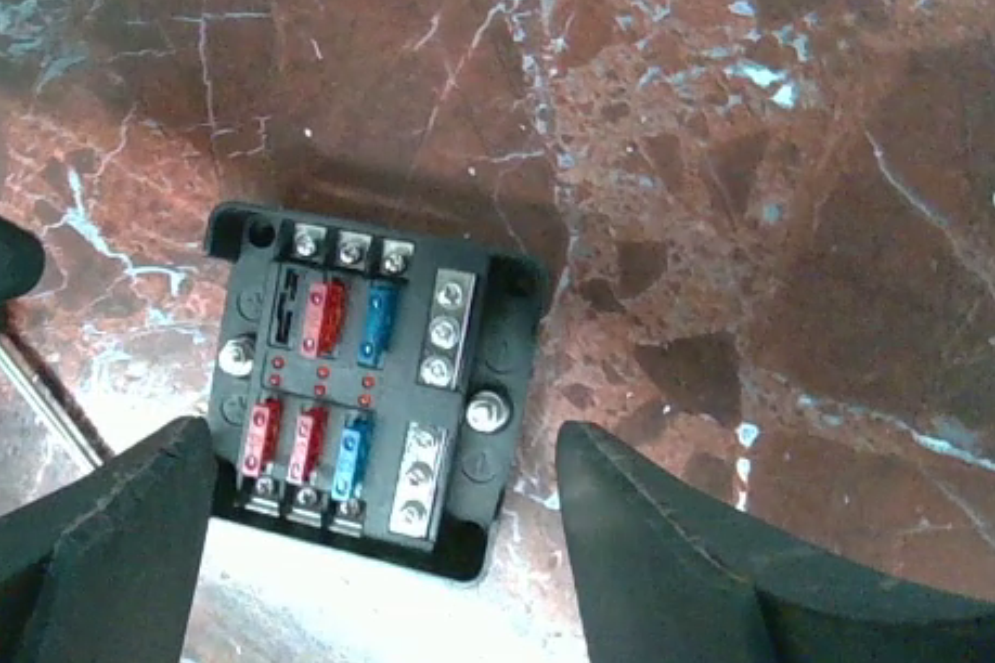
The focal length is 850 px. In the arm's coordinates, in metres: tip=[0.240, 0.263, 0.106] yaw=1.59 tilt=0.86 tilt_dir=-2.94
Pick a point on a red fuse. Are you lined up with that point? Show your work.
Red fuse: pixel (324, 323)
Where the gripper would land if it went straight down: (425, 393)
Gap right in the image ~ -0.025 m
Gap up in the image ~ 0.017 m
Image right, in the arm's axes = (cos(yaw), sin(yaw)) = (cos(1.59), sin(1.59)) = (-0.019, 1.000)
Image up, in the arm's axes = (-sin(yaw), cos(yaw)) = (-1.000, -0.019)
Move = gap right * image right + gap up * image up = -0.025 * (-0.019, 1.000) + 0.017 * (-1.000, -0.019) = (-0.017, -0.025) m
Target = tip + move = (0.240, 0.263) + (-0.017, -0.025) = (0.223, 0.238) m
Distance to move = sqrt((-0.017)**2 + (-0.025)**2) = 0.030 m
Lined up (within 0.02 m)? 0.030 >= 0.02, so no
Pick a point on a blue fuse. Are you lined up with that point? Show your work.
Blue fuse: pixel (380, 308)
Where the gripper would land if it went straight down: (425, 393)
Gap right in the image ~ -0.011 m
Gap up in the image ~ 0.021 m
Image right, in the arm's axes = (cos(yaw), sin(yaw)) = (cos(1.59), sin(1.59)) = (-0.019, 1.000)
Image up, in the arm's axes = (-sin(yaw), cos(yaw)) = (-1.000, -0.019)
Move = gap right * image right + gap up * image up = -0.011 * (-0.019, 1.000) + 0.021 * (-1.000, -0.019) = (-0.021, -0.011) m
Target = tip + move = (0.240, 0.263) + (-0.021, -0.011) = (0.219, 0.252) m
Distance to move = sqrt((-0.021)**2 + (-0.011)**2) = 0.024 m
Lined up (within 0.02 m)? 0.024 >= 0.02, so no
